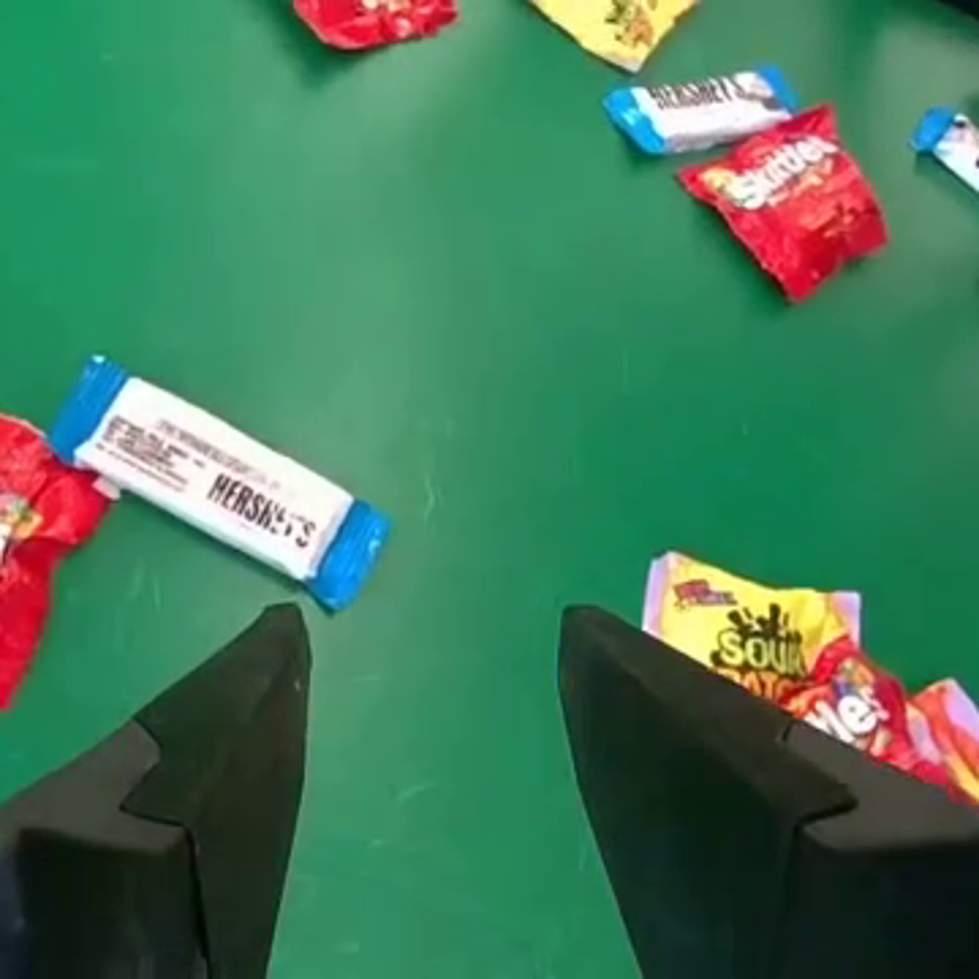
1. Is the white-and-blue bar thinner than 0.072 m across?
A. Yes
B. No
A
2. Does the white-and-blue bar have to shift right or left so it's in the horizontal middle of the photo?
A. left
B. right
B
